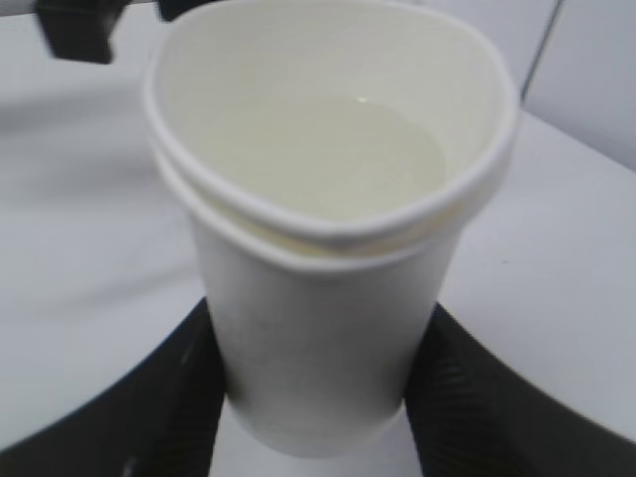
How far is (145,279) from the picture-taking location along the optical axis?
0.27 metres

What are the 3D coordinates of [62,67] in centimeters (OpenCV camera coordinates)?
(-27.0, -16.1, 51.5)

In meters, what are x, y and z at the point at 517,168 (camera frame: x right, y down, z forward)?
(0.155, -0.041, 0.385)

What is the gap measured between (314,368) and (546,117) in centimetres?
44.1

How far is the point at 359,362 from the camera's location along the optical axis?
0.09 meters

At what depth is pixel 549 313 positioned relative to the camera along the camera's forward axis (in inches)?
10.50

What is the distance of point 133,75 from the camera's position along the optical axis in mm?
507

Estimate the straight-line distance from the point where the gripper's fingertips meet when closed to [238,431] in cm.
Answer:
11.3

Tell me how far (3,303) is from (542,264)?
0.996 feet

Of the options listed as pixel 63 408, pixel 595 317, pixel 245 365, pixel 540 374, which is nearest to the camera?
pixel 245 365

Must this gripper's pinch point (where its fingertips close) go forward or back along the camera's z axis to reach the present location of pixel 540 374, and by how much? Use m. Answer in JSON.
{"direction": "forward", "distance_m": 0.115}

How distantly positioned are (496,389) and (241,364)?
4.9 centimetres

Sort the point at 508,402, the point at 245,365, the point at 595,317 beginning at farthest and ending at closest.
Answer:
1. the point at 595,317
2. the point at 245,365
3. the point at 508,402

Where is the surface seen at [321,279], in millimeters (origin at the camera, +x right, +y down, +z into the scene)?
(0, 9, 72)

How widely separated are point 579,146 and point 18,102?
1.625 feet

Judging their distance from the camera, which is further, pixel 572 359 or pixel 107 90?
pixel 107 90

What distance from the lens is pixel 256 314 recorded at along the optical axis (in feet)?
0.27

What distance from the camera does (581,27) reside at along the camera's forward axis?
0.41m

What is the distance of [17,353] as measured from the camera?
233 mm

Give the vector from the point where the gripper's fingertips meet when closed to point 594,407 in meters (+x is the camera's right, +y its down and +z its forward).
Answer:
(0.125, 0.059, 0.101)

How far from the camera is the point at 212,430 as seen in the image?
0.10 metres

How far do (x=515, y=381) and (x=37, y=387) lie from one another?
217 millimetres

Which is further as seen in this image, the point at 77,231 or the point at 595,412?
the point at 77,231

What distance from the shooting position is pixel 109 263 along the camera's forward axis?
0.930ft

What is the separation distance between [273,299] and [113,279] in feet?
0.74

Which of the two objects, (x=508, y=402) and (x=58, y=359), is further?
(x=58, y=359)

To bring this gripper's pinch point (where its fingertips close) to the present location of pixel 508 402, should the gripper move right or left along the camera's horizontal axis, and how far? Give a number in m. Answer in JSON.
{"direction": "right", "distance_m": 0.029}
